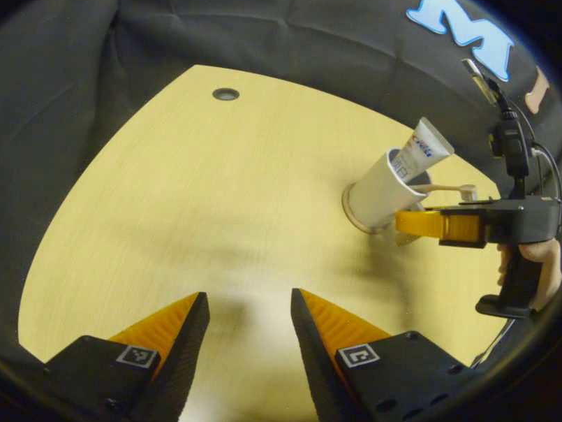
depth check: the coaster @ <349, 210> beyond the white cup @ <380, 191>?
yes
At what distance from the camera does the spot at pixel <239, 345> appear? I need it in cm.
21.9 centimeters.
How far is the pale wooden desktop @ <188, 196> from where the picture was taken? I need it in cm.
29.0 centimeters, roughly.
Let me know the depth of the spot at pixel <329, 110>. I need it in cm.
Close to 46.8 centimeters.
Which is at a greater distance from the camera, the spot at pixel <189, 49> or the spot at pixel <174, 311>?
The more distant is the spot at pixel <189, 49>.
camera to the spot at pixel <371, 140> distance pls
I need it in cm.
It's 45.0 centimeters away.
